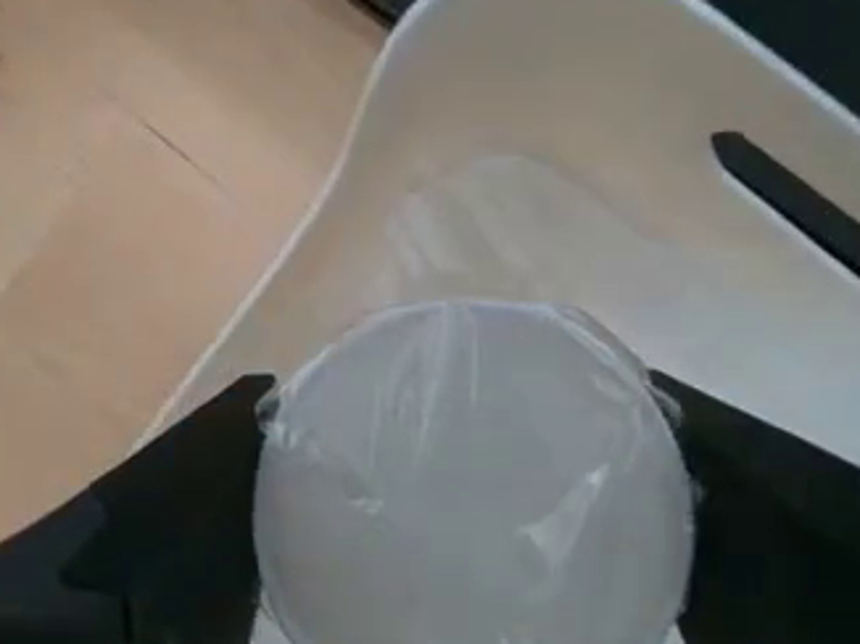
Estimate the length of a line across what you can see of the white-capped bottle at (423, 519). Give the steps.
Actual size ≈ 4.3 cm
Opposite edges: (254, 519), (692, 519)
Apparent size = 692 − 254 = 438 px
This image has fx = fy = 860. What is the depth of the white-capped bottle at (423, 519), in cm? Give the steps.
Depth = focal length × actual size / apparent size = 860 × 4.3 / 438 = 8.4 cm
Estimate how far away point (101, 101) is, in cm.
18.0
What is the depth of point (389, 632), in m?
0.080
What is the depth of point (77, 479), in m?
0.177
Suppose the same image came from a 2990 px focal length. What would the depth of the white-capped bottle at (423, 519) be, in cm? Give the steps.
Depth = focal length × actual size / apparent size = 2990 × 4.3 / 438 = 29.4 cm
